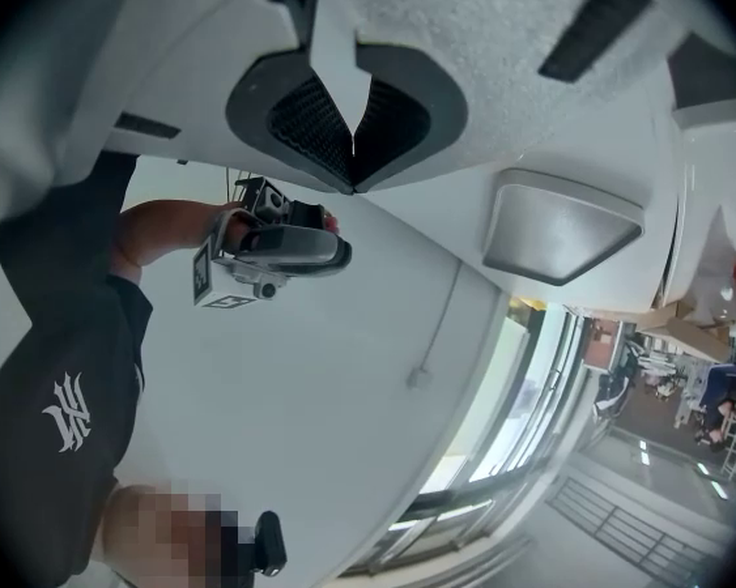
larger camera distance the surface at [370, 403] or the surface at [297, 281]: The surface at [370, 403]
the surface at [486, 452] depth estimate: 139.1 centimeters
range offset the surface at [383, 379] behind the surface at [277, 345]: 12.6 centimeters
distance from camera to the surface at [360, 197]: 65.8 centimeters
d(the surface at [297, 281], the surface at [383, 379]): 49.6 centimeters
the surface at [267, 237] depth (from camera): 15.8 centimeters
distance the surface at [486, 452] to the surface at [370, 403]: 164.7 centimeters
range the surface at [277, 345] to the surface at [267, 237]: 55.7 centimeters
